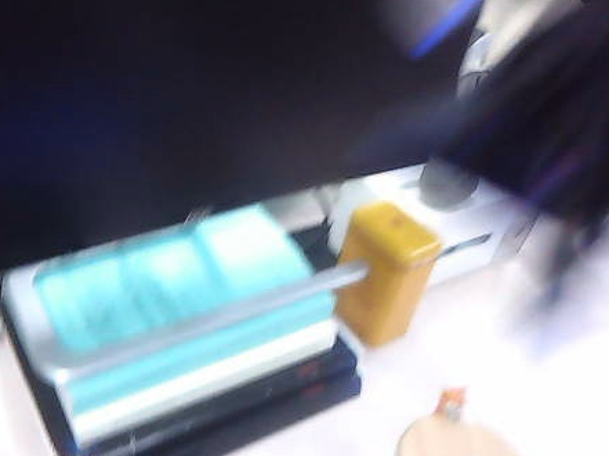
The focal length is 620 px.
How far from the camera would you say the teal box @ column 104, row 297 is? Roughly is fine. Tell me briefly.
That's 555 mm.

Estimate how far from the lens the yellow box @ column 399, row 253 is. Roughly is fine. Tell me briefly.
594 mm from the camera.

